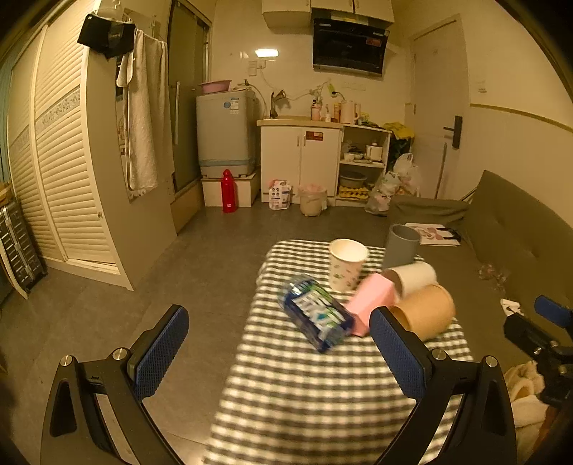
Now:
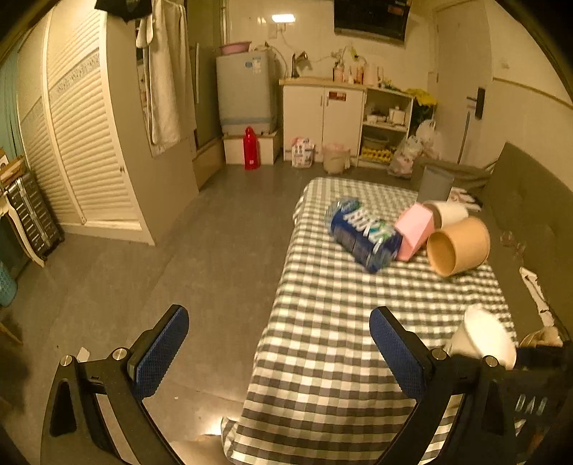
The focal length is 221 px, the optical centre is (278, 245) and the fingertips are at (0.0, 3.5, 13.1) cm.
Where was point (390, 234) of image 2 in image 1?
[338, 321]
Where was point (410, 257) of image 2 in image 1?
[365, 332]
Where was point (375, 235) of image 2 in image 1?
[323, 322]
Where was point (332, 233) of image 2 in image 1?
[286, 310]
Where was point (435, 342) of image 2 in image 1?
[383, 416]
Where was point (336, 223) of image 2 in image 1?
[288, 304]
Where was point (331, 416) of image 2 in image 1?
out of view
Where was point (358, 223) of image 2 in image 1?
[307, 308]
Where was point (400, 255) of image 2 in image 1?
[354, 331]
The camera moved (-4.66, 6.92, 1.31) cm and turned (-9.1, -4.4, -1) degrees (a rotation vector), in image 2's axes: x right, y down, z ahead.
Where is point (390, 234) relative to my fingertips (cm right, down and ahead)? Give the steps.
Match in image 1: (338, 321)
Lens distortion: too large to triangulate
Depth by eye ≈ 25.0 cm
Right of the camera ≈ 14.0 cm
Down from the camera ≈ -1.3 cm
From the fingertips = (right, down, depth) − fingertips = (14.0, -1.3, 25.0) − (0.0, 3.5, 13.1) = (14.0, -4.8, 11.9) cm
Between the fingers? no
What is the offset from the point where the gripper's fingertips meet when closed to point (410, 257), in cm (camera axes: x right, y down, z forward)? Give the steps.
Match in image 1: (365, 332)
Lens distortion: too large to triangulate
Depth by eye ≈ 29.1 cm
Right of the camera ≈ 20.0 cm
Down from the camera ≈ 1.8 cm
From the fingertips = (right, down, depth) − fingertips = (20.0, 1.8, 29.1) − (0.0, 3.5, 13.1) = (20.0, -1.7, 16.0) cm
Between the fingers? no
